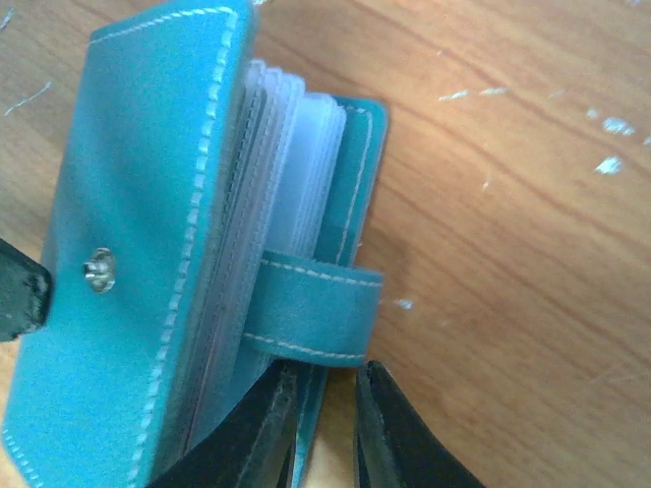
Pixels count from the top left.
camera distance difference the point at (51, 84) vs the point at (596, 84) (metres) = 0.04
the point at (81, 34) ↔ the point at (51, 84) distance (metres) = 0.02
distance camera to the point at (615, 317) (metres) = 0.09
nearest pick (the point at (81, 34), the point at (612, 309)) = point at (612, 309)
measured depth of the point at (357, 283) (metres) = 0.08
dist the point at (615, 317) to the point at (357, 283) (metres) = 0.06
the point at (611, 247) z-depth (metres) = 0.09
